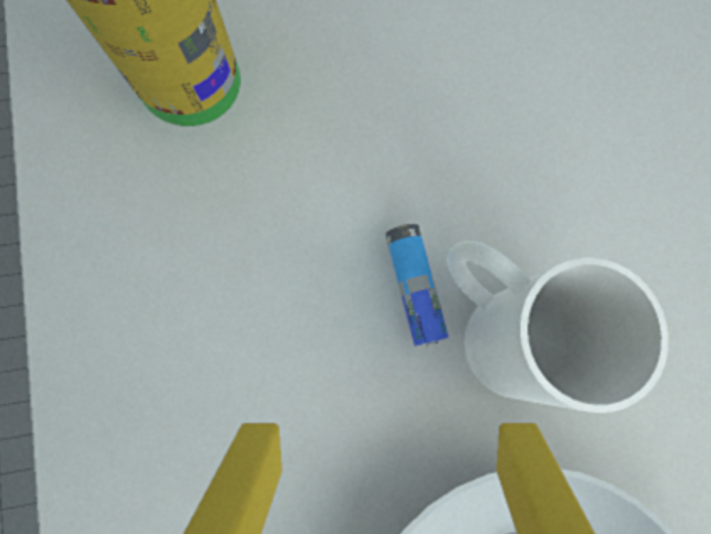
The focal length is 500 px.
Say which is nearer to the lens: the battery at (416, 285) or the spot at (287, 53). the battery at (416, 285)
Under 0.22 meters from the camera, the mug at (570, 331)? no
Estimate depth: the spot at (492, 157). 0.323 meters
